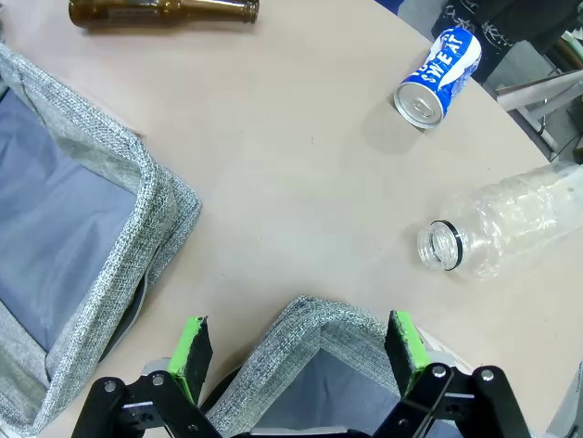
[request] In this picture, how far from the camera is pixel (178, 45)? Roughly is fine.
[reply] It's roughly 286 millimetres from the lens.
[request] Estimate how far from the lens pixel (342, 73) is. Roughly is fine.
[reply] Around 305 millimetres.
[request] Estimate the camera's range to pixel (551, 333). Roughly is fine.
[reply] 296 millimetres from the camera.
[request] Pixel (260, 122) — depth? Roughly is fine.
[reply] Depth: 283 millimetres.
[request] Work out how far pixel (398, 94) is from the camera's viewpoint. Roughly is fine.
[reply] Estimated at 289 millimetres.
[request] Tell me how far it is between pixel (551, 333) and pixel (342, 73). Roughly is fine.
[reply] ~382 millimetres
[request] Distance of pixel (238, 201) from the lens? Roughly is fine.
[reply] 269 millimetres, roughly.
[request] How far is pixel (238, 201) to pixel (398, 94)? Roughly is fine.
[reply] I get 178 millimetres.
